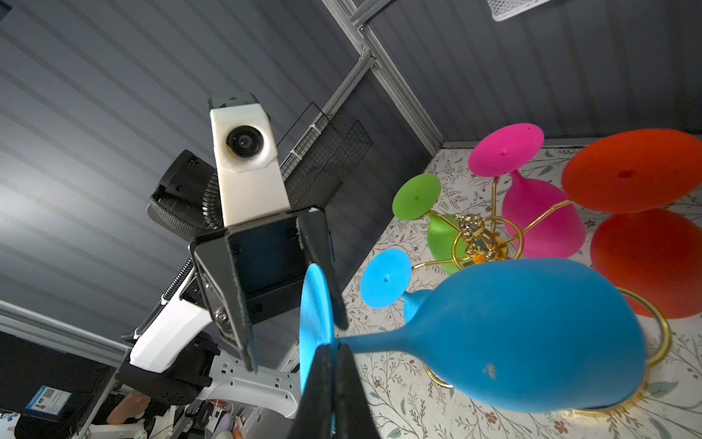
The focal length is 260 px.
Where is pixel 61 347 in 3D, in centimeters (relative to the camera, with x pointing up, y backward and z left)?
(-27.3, -54.4, 66.0)

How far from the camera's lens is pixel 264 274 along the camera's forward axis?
0.19 m

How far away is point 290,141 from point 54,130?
493mm

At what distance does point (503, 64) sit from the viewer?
0.58 m

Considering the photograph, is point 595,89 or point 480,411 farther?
point 595,89

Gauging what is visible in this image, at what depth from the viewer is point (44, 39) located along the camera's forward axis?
444 millimetres

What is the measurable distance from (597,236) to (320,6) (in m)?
0.76

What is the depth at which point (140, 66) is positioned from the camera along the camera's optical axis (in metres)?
0.52

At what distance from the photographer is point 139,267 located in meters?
0.60

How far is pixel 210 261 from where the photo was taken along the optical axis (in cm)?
14.4

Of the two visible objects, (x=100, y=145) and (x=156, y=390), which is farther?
(x=100, y=145)

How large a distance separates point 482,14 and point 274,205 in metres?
0.59

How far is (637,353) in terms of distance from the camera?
113mm

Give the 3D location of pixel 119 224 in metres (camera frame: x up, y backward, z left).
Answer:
(-0.011, -0.565, 0.543)

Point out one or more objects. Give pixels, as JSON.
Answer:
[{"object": "bowl", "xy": [536, 334]}]

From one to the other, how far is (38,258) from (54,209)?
0.10 m

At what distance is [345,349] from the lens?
0.292ft

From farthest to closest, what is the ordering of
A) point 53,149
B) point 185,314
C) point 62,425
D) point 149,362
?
1. point 62,425
2. point 53,149
3. point 149,362
4. point 185,314
